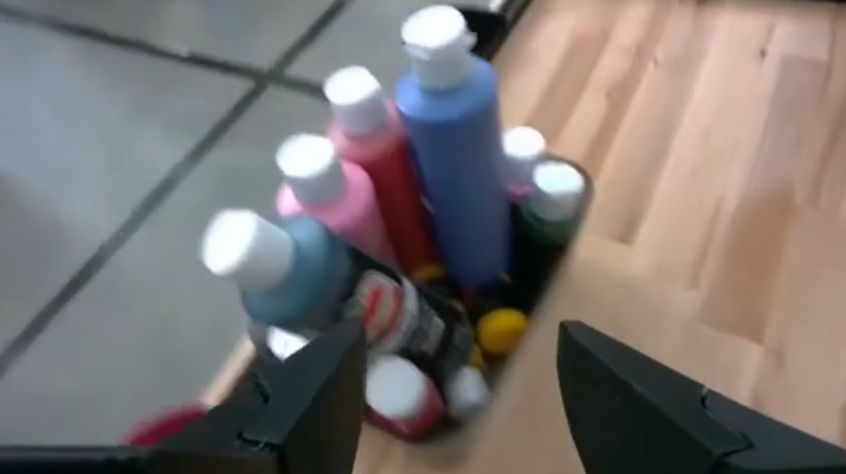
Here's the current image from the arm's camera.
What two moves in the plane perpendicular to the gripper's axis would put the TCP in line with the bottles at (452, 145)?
Right: 6 millimeters; up: 23 millimeters.
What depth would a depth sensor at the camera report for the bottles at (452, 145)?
Approximately 244 millimeters.
